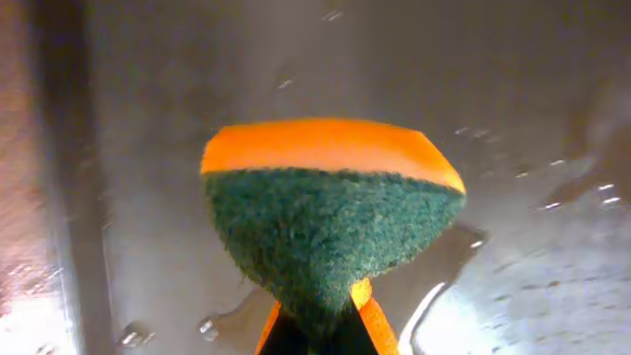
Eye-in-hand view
Pixel [203, 24] — depth?
Answer: 13.9 cm
Locate the sponge and estimate the distance from the camera (cm).
Answer: [332, 213], 6.7 cm
